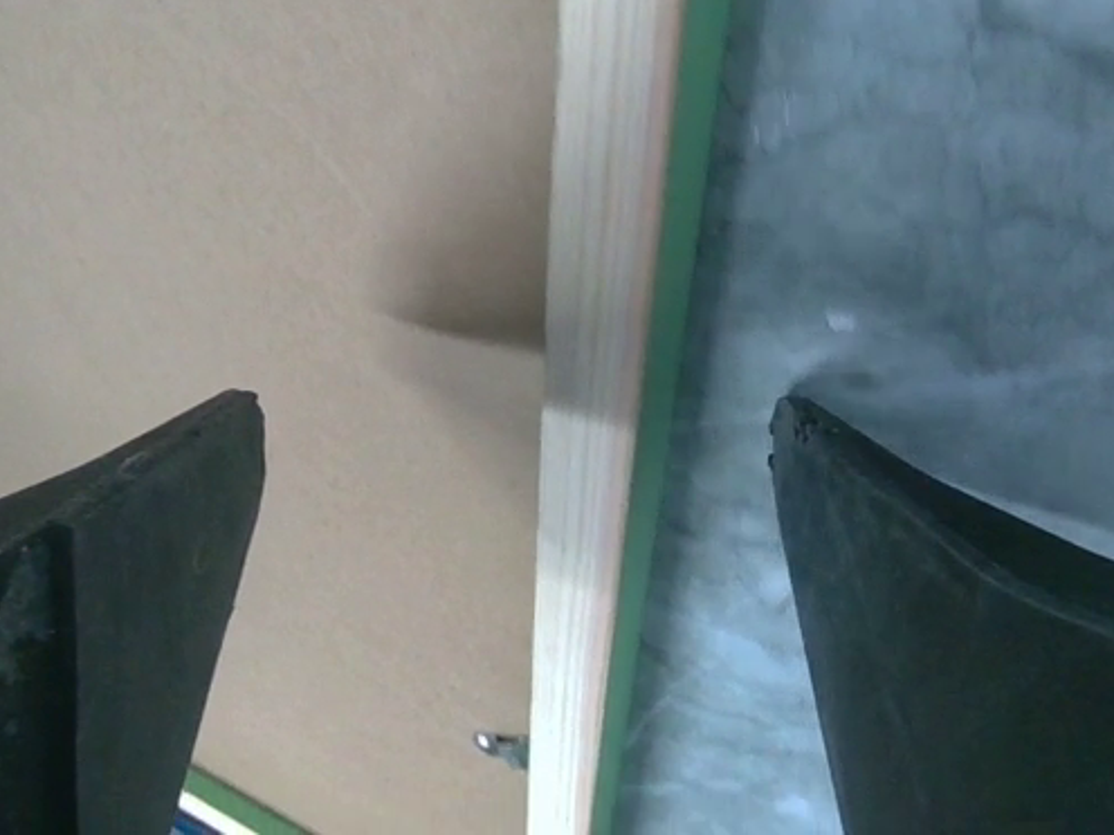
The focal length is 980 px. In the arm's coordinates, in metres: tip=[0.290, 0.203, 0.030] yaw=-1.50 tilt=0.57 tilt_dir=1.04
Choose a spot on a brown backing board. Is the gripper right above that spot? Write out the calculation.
Brown backing board: pixel (68, 39)
Where the gripper would land: (546, 378)
Offset right in the image: about -0.104 m
Offset up in the image: about 0.038 m
Image right, in the arm's axes = (cos(yaw), sin(yaw)) = (cos(-1.50), sin(-1.50)) = (0.071, -0.997)
Image up, in the arm's axes = (-sin(yaw), cos(yaw)) = (0.997, 0.071)
Move = offset right * image right + offset up * image up = -0.104 * (0.071, -0.997) + 0.038 * (0.997, 0.071) = (0.031, 0.106) m
Goal = tip + move = (0.290, 0.203) + (0.031, 0.106) = (0.321, 0.309) m
Distance to move = sqrt(0.031^2 + 0.106^2) = 0.110 m
Lined up (within 0.02 m)? 0.110 >= 0.02, so no
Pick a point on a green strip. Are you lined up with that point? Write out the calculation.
Green strip: pixel (715, 10)
Where the gripper would land: (546, 378)
Offset right in the image: about 0.021 m
Offset up in the image: about 0.060 m
Image right, in the arm's axes = (cos(yaw), sin(yaw)) = (cos(-1.50), sin(-1.50)) = (0.071, -0.997)
Image up, in the arm's axes = (-sin(yaw), cos(yaw)) = (0.997, 0.071)
Move = offset right * image right + offset up * image up = 0.021 * (0.071, -0.997) + 0.060 * (0.997, 0.071) = (0.061, -0.017) m
Goal = tip + move = (0.290, 0.203) + (0.061, -0.017) = (0.351, 0.186) m
Distance to move = sqrt(0.061^2 + (-0.017)^2) = 0.063 m
Lined up (within 0.02 m)? 0.063 >= 0.02, so no
